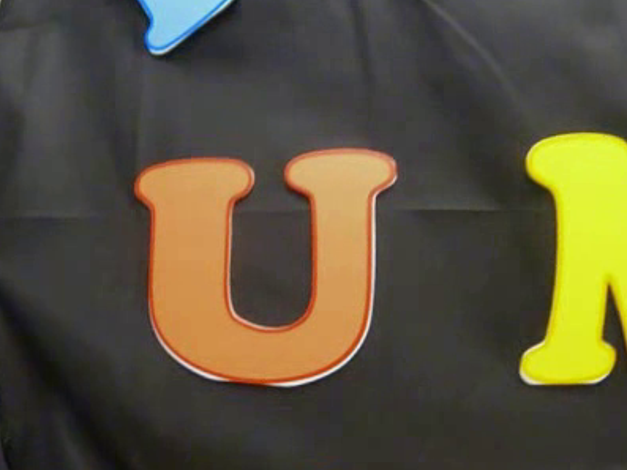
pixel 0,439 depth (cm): 63
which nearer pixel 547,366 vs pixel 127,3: pixel 547,366
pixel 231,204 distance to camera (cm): 59
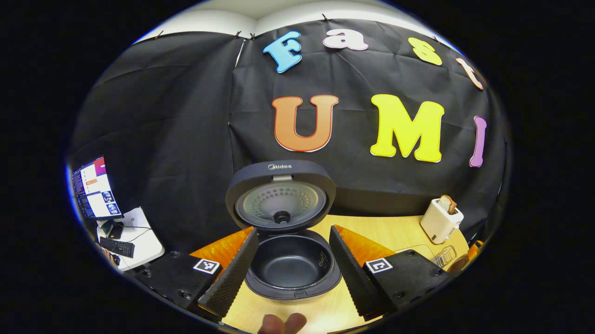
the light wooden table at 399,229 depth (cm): 48
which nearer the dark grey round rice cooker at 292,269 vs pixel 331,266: pixel 331,266
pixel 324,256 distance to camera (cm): 29
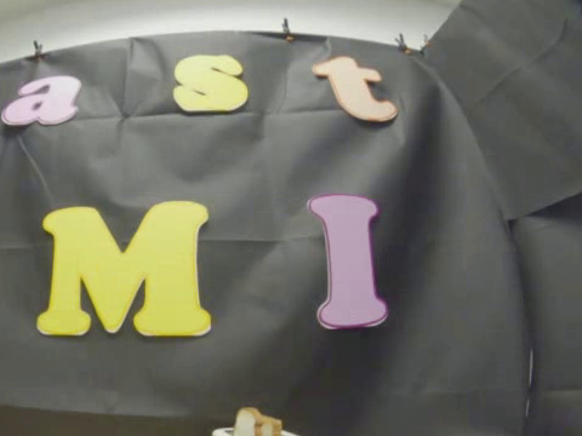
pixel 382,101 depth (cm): 110
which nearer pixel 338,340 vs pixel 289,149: pixel 338,340
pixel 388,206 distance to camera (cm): 89
